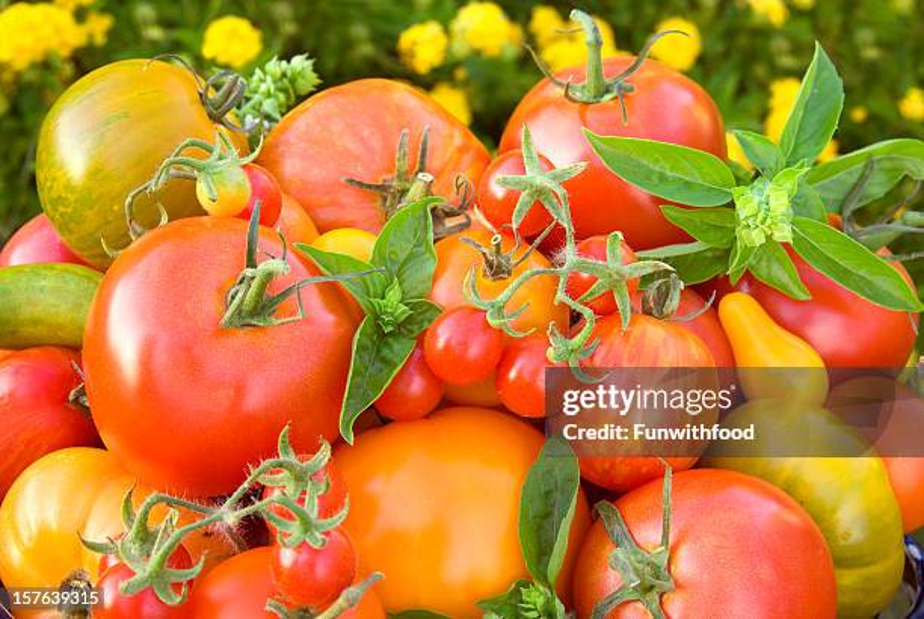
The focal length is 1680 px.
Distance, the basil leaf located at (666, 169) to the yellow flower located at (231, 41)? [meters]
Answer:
0.353 meters
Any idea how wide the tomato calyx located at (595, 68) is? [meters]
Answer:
0.050 meters
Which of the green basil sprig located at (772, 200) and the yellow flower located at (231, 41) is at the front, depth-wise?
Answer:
the green basil sprig
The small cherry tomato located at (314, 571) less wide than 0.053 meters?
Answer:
yes
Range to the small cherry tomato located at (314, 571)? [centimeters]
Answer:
46.1 centimeters
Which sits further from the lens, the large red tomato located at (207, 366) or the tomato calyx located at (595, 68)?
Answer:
the tomato calyx
